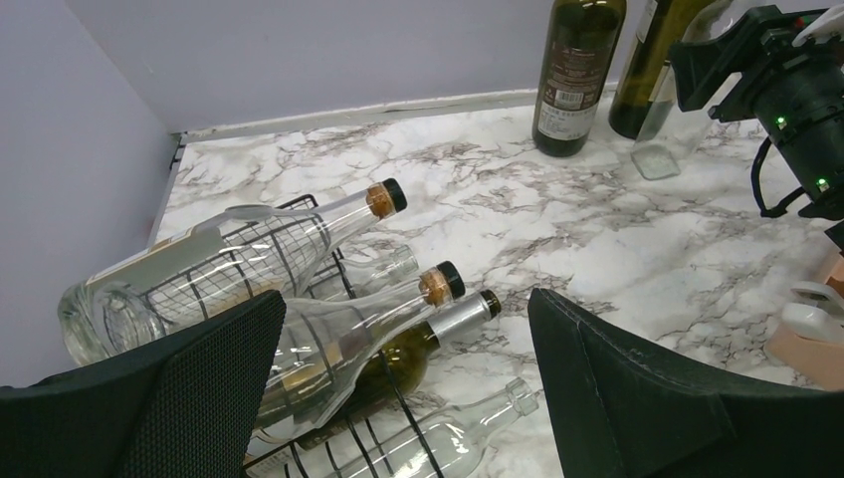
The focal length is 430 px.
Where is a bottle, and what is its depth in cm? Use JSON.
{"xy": [587, 20], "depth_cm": 42.2}
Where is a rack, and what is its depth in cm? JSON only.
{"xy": [335, 271], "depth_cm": 49.4}
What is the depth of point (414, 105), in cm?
65.7
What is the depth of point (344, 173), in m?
0.589
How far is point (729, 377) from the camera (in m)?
0.076
